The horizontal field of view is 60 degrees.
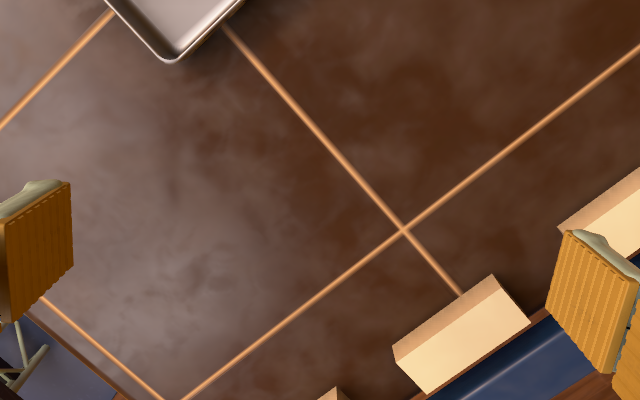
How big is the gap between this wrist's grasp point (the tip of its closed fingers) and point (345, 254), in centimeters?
22.8

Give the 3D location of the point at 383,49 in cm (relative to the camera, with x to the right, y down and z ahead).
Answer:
(4.3, -10.2, 38.0)

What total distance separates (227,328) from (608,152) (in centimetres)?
31.9

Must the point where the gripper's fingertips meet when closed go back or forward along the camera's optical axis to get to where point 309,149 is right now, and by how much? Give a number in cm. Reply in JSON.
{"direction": "forward", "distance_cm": 19.7}

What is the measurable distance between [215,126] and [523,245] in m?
0.249

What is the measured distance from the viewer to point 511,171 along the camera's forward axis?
16.12 inches

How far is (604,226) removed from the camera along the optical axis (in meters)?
0.400

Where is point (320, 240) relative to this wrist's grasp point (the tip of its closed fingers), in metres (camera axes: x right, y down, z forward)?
(0.001, 0.014, 0.221)

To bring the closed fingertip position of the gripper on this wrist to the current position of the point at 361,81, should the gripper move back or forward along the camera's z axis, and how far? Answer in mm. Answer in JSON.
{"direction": "forward", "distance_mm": 182}

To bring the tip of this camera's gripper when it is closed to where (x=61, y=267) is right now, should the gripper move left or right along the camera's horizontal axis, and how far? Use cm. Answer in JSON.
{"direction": "left", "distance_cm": 8.9}

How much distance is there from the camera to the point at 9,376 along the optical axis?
3.602ft

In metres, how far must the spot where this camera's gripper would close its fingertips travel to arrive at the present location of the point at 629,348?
0.103

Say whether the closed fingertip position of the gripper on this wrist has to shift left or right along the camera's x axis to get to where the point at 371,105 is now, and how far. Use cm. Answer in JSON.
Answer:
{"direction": "right", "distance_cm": 3.7}

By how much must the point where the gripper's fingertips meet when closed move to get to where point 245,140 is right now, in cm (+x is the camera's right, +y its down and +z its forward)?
(-5.2, -5.9, 19.5)

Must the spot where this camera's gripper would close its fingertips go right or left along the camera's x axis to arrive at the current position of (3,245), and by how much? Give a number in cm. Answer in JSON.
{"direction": "left", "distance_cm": 8.8}

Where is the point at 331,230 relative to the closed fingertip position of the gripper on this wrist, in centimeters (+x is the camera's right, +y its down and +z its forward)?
(1.0, 0.6, 21.8)

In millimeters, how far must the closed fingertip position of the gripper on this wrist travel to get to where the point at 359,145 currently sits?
207

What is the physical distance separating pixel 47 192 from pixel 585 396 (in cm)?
174.4

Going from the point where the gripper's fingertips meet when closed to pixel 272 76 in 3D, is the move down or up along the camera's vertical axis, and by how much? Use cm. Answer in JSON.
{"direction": "up", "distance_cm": 10.2}

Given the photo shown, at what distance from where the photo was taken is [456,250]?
0.430m
